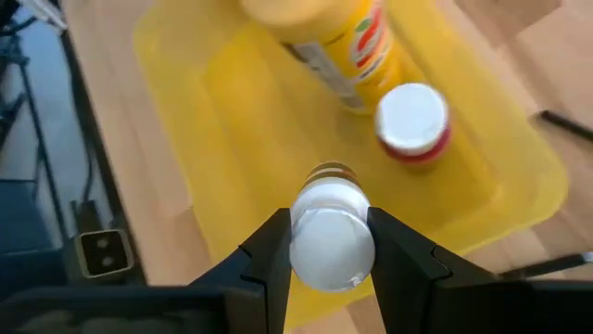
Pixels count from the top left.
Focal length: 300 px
(1) Estimate depth: point (x=504, y=42). (in inches) A rough figure will do. Digits only.
Solution: 8
(2) Is point (x=558, y=80) or is point (x=180, y=124) the farther one from the camera?
Solution: point (x=180, y=124)
(3) Give me the depth of point (x=400, y=122). (in inches) A rough figure will do. Digits only.
Solution: 5
